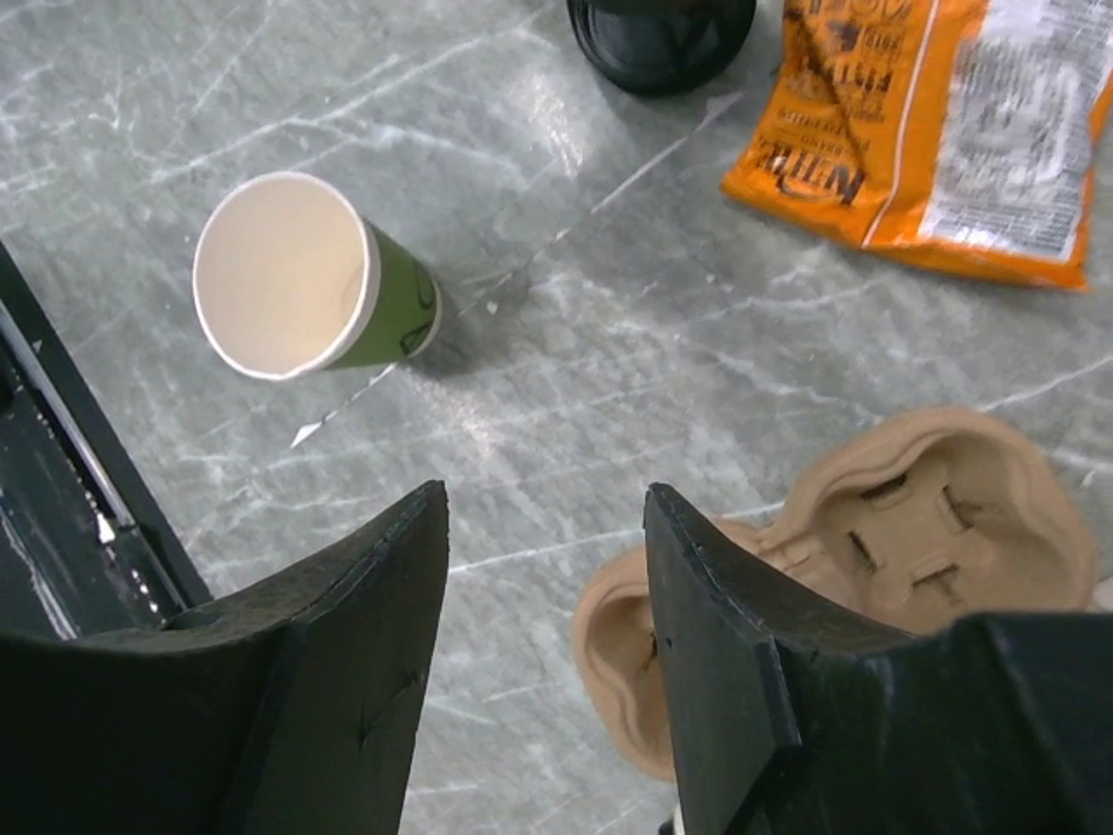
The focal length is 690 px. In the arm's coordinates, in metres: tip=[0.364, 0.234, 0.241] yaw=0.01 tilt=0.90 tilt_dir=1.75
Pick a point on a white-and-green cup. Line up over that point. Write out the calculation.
White-and-green cup: pixel (303, 287)
Spot straight below the gripper: (649, 452)
Gap right in the picture ~ -0.166 m
Gap up in the picture ~ 0.084 m
Picture right, in the arm's axes = (cos(yaw), sin(yaw)) = (cos(0.01), sin(0.01)) = (1.000, 0.010)
Picture up, in the arm's axes = (-sin(yaw), cos(yaw)) = (-0.010, 1.000)
Move = gap right * picture right + gap up * picture up = -0.166 * (1.000, 0.010) + 0.084 * (-0.010, 1.000) = (-0.167, 0.082) m
New position = tip + move = (0.364, 0.234) + (-0.167, 0.082) = (0.197, 0.316) m
Length of the move = sqrt((-0.167)**2 + 0.082**2) = 0.186 m
Lined up before moving (within 0.02 m)? 0.186 >= 0.02, so no
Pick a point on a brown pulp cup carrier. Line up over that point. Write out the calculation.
Brown pulp cup carrier: pixel (936, 521)
Spot straight below the gripper: (649, 452)
Gap right in the picture ~ 0.136 m
Gap up in the picture ~ -0.029 m
Picture right, in the arm's axes = (cos(yaw), sin(yaw)) = (cos(0.01), sin(0.01)) = (1.000, 0.010)
Picture up, in the arm's axes = (-sin(yaw), cos(yaw)) = (-0.010, 1.000)
Move = gap right * picture right + gap up * picture up = 0.136 * (1.000, 0.010) + (-0.029) * (-0.010, 1.000) = (0.136, -0.028) m
New position = tip + move = (0.364, 0.234) + (0.136, -0.028) = (0.500, 0.206) m
Length of the move = sqrt(0.136**2 + (-0.028)**2) = 0.139 m
Lined up before moving (within 0.02 m)? 0.139 >= 0.02, so no
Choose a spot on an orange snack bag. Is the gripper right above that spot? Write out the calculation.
Orange snack bag: pixel (929, 129)
Spot straight below the gripper: (649, 452)
Gap right in the picture ~ 0.133 m
Gap up in the picture ~ 0.153 m
Picture right, in the arm's axes = (cos(yaw), sin(yaw)) = (cos(0.01), sin(0.01)) = (1.000, 0.010)
Picture up, in the arm's axes = (-sin(yaw), cos(yaw)) = (-0.010, 1.000)
Move = gap right * picture right + gap up * picture up = 0.133 * (1.000, 0.010) + 0.153 * (-0.010, 1.000) = (0.131, 0.154) m
New position = tip + move = (0.364, 0.234) + (0.131, 0.154) = (0.495, 0.388) m
Length of the move = sqrt(0.131**2 + 0.154**2) = 0.202 m
Lined up (within 0.02 m)? 0.202 >= 0.02, so no
